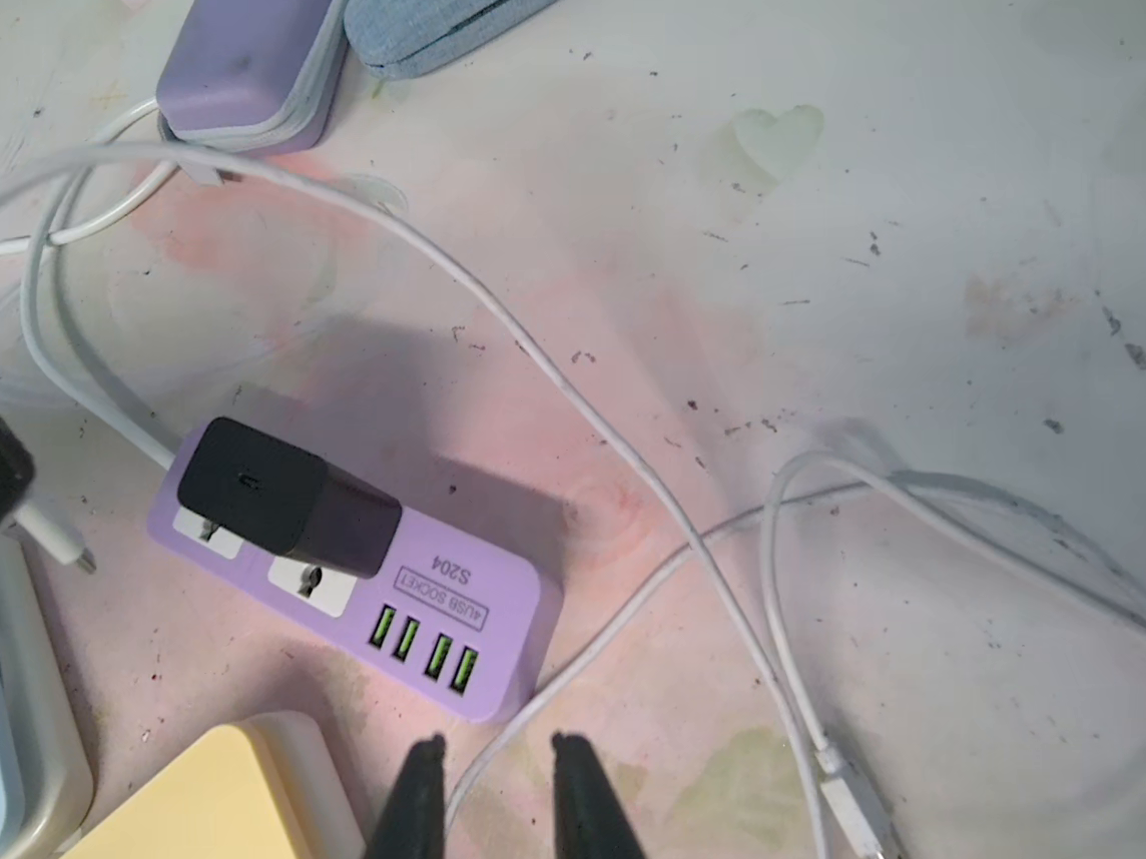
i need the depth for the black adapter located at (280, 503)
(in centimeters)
About 19.4 cm
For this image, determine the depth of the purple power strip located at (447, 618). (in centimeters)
About 21.9 cm
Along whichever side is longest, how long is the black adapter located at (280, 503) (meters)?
About 0.068 m
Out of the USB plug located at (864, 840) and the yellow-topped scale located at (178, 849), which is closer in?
The USB plug
